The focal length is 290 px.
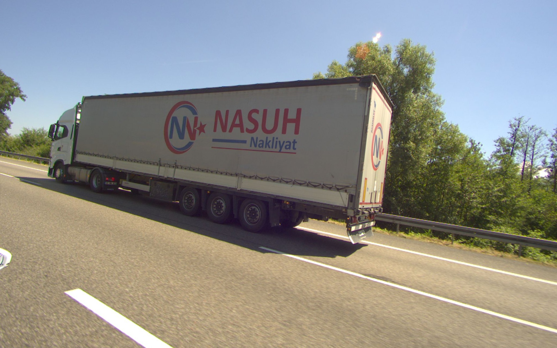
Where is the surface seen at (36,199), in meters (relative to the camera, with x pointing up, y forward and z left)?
(-0.52, 8.90, 7.55)

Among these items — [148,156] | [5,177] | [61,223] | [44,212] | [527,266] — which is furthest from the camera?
[5,177]

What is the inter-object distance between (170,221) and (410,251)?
6.95 m

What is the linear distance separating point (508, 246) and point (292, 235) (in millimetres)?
10260

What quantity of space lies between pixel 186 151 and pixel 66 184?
350 inches

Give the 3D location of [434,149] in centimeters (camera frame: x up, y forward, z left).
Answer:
(262, 2410, -1300)

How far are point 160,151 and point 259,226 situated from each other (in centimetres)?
444

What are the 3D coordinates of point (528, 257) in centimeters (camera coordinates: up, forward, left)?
(-289, 1139, -990)

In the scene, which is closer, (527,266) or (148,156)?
(527,266)

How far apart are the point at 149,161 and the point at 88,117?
5670 millimetres

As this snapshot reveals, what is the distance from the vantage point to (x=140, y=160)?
35.4 ft

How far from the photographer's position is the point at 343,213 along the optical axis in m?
7.11

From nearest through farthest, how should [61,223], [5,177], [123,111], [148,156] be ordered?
[61,223] < [148,156] < [123,111] < [5,177]

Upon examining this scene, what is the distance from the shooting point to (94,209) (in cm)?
834

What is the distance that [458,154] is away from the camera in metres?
24.3

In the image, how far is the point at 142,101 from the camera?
36.3 feet

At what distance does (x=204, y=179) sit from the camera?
897cm

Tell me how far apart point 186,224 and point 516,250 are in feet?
43.2

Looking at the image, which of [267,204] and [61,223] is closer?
[61,223]

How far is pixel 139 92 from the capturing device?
35.8ft

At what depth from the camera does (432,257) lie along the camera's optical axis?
26.2 feet

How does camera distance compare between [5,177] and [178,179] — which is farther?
[5,177]

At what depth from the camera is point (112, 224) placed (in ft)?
22.2
